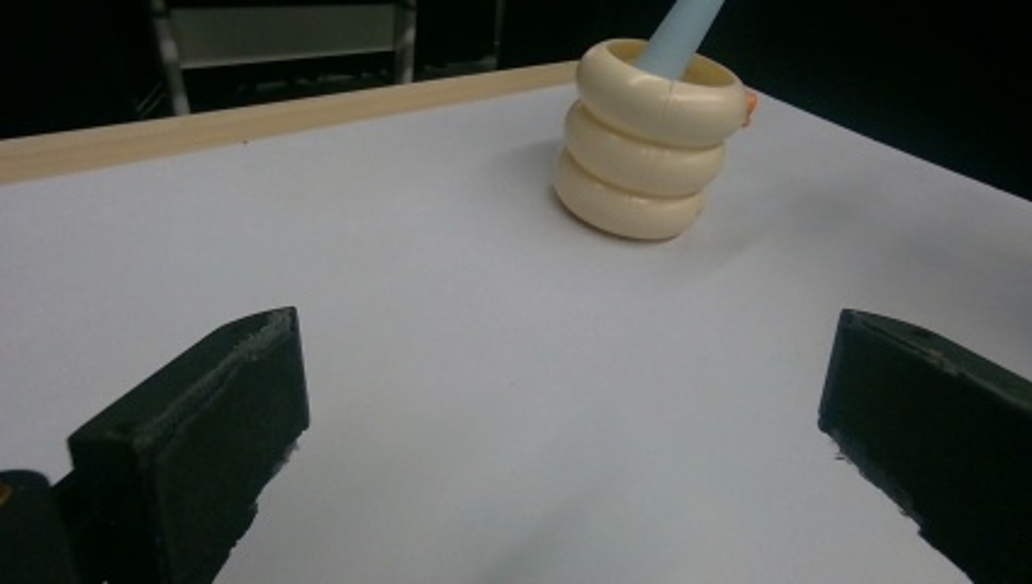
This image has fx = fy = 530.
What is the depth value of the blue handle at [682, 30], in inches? 11.8 in
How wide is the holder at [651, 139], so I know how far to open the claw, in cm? 9.7 cm
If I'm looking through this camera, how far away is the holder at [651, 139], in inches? 11.6 in
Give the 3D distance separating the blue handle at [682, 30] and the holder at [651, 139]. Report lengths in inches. 2.6 in
